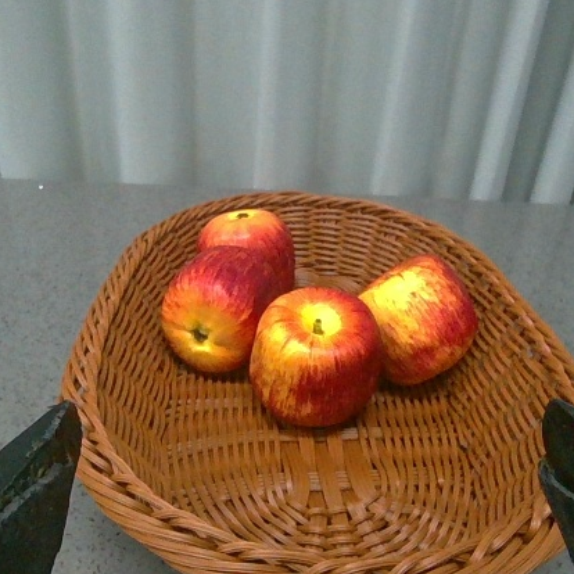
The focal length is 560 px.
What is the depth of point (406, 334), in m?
0.291
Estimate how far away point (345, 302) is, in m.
0.282
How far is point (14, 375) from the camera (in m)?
0.345
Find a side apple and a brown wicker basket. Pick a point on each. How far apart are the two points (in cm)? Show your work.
Side apple: at (216, 298), depth ≈ 30.0 cm
Brown wicker basket: at (408, 510), depth ≈ 25.0 cm
Gap across the image ≈ 13.1 cm
Depth gap = 30.0 - 25.0 = 5.0 cm
Distance = √(gap across the image² + depth gap²) = √(13.1² + 5.0²) = 14.0 cm
